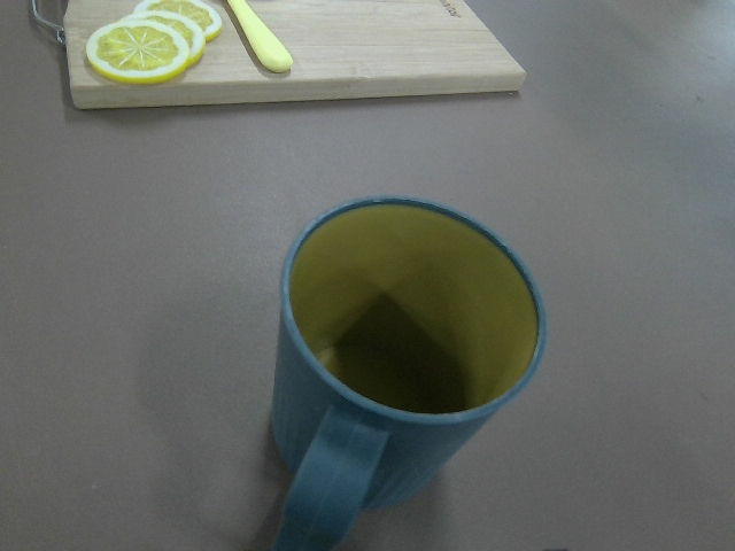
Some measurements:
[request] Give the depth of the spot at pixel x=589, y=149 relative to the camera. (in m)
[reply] Around 0.408 meters
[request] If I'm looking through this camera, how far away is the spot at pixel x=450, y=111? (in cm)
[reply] Around 40.0 centimeters
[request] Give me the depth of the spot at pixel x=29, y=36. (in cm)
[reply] Around 35.2 centimeters
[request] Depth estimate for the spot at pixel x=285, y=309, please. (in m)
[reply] Around 0.156 meters
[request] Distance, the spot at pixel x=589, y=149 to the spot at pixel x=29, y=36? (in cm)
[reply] Around 40.3 centimeters
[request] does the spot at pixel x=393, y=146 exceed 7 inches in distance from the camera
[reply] Yes
